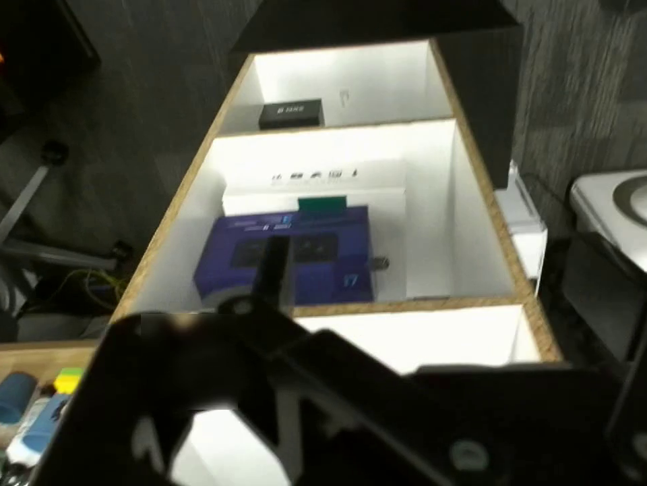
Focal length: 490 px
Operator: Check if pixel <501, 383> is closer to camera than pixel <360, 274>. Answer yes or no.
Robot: yes
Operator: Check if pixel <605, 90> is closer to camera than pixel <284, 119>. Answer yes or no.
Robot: no
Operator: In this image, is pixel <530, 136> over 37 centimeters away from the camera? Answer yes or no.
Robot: yes
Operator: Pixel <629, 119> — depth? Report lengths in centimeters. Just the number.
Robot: 86.3
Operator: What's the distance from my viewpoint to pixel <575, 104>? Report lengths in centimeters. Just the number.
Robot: 85.6
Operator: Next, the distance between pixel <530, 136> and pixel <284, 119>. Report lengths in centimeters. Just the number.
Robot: 54.0
